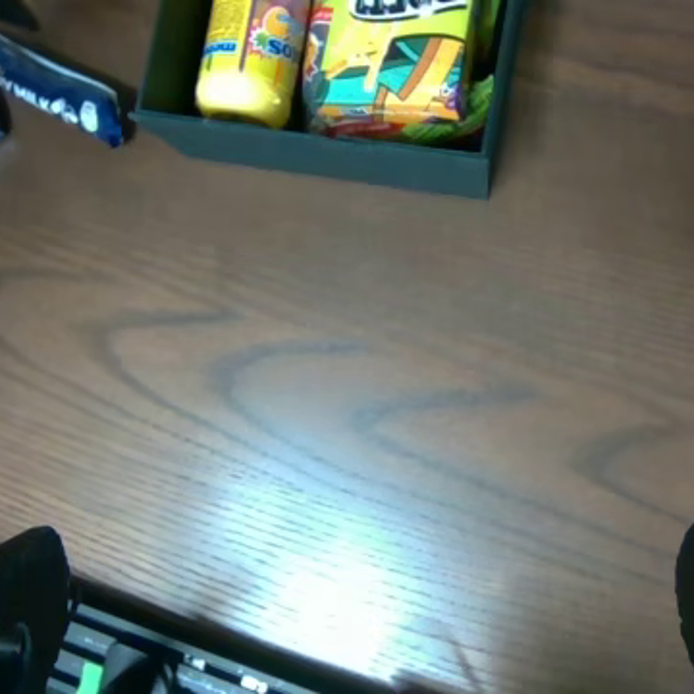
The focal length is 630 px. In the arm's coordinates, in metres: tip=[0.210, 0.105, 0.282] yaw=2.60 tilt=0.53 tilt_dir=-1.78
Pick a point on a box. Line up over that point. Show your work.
Box: at (413, 166)
Spot straight below the gripper: (452, 433)
Gap right in the picture ≈ -0.019 m
Gap up in the picture ≈ 0.151 m
Picture right, in the arm's axes = (cos(yaw), sin(yaw)) = (cos(2.60), sin(2.60)) = (-0.857, 0.516)
Picture up, in the arm's axes = (-sin(yaw), cos(yaw)) = (-0.516, -0.857)
Move = gap right × picture right + gap up × picture up = -0.019 × (-0.857, 0.516) + 0.151 × (-0.516, -0.857) = (-0.062, -0.139) m
New position = tip + move = (0.210, 0.105) + (-0.062, -0.139) = (0.148, -0.034) m
Length of the move = √((-0.062)² + (-0.139)²) = 0.152 m
Lined up to begin with (within 0.02 m)? 0.152 ≥ 0.02, so no
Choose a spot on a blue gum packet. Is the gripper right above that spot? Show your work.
Blue gum packet: at (49, 85)
Spot straight below the gripper: (452, 433)
Gap right in the picture ≈ -0.263 m
Gap up in the picture ≈ 0.226 m
Picture right, in the arm's axes = (cos(yaw), sin(yaw)) = (cos(2.60), sin(2.60)) = (-0.857, 0.516)
Picture up, in the arm's axes = (-sin(yaw), cos(yaw)) = (-0.516, -0.857)
Move = gap right × picture right + gap up × picture up = -0.263 × (-0.857, 0.516) + 0.226 × (-0.516, -0.857) = (0.109, -0.329) m
New position = tip + move = (0.210, 0.105) + (0.109, -0.329) = (0.319, -0.224) m
Length of the move = √(0.109² + (-0.329)²) = 0.347 m
Lined up (within 0.02 m)? 0.347 ≥ 0.02, so no
